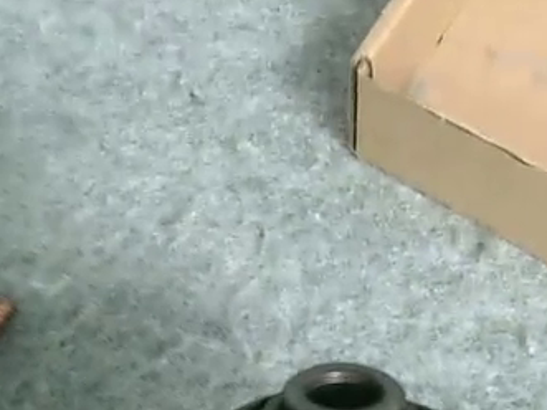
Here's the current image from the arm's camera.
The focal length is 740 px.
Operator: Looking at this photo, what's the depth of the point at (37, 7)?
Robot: 28.2 centimeters.
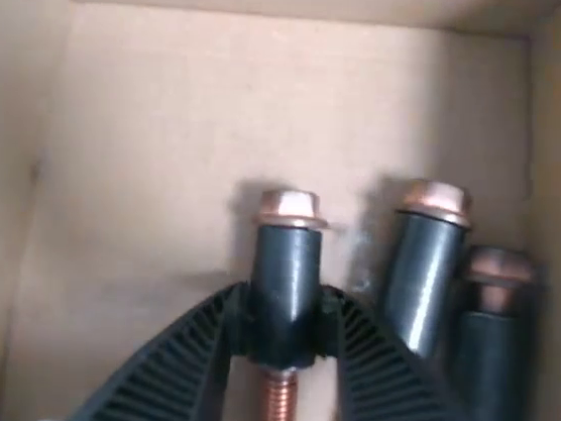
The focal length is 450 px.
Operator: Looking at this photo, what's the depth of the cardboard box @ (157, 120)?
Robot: 13.9 centimeters.
